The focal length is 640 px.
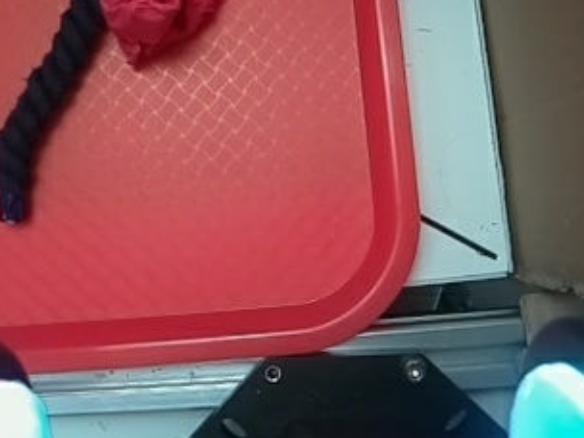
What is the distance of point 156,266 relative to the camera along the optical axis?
279 mm

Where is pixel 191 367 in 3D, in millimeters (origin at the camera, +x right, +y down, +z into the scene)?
(-43, 65, 279)

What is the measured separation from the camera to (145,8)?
237mm

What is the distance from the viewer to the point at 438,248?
28.4cm

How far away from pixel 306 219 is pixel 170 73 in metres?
0.089

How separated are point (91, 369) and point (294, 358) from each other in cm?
8.9

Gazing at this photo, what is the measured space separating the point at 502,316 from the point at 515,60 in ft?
0.363

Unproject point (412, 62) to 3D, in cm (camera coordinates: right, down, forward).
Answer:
(5.4, -7.0, 28.1)

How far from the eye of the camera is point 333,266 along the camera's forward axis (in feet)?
0.924

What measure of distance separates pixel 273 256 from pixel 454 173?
8.8 cm

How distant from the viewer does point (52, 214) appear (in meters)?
0.276

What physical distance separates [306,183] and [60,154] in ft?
0.361

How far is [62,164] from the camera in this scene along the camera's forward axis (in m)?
0.276

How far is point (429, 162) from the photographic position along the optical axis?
0.283m

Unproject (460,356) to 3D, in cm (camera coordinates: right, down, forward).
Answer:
(7.3, 6.0, 28.5)

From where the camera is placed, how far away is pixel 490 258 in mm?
285

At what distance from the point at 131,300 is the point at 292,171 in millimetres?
90

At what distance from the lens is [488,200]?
0.284 metres
